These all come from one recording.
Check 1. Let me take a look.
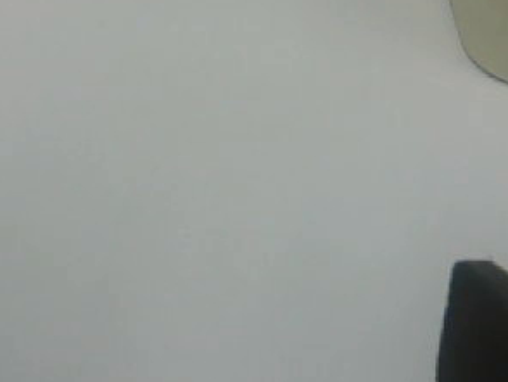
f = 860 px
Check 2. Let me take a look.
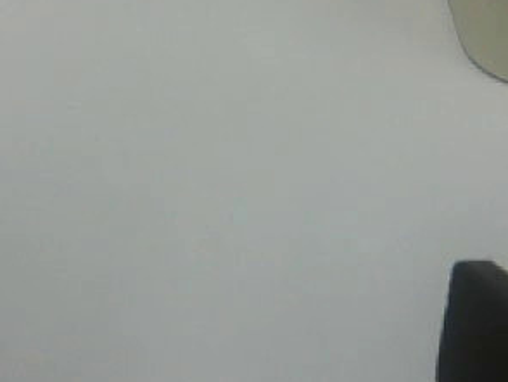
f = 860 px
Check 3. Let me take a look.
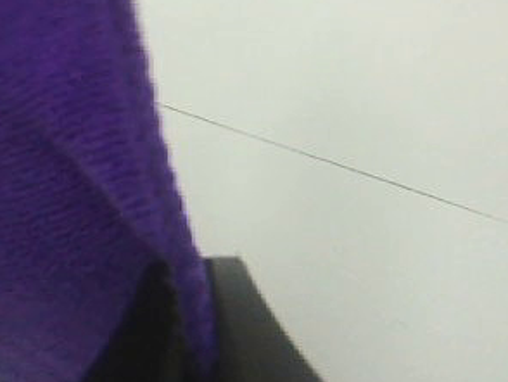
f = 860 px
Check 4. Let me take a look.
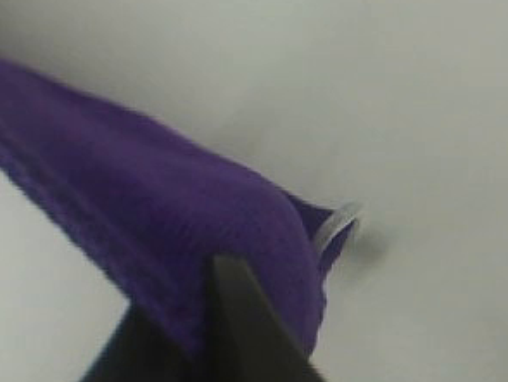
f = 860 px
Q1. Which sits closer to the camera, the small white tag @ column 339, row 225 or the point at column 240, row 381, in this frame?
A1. The point at column 240, row 381.

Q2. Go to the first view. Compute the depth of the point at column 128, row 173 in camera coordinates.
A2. 38.9 cm.

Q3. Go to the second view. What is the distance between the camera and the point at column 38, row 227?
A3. 36.5 cm.

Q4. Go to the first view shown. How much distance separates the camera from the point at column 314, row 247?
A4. 38.3 cm.

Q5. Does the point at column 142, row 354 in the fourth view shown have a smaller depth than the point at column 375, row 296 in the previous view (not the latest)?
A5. Yes.

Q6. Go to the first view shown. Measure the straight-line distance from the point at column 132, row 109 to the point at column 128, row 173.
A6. 3.8 cm.

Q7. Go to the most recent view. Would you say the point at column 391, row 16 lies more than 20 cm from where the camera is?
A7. Yes.

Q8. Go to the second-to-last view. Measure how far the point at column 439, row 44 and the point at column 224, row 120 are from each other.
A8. 16.2 cm.

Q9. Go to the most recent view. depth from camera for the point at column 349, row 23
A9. 44.2 cm.

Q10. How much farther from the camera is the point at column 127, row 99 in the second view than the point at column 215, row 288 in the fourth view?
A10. 30.6 cm.

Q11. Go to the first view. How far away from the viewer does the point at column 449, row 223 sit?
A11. 40.3 cm.

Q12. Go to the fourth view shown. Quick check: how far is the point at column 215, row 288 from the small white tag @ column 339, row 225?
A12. 30.2 cm.

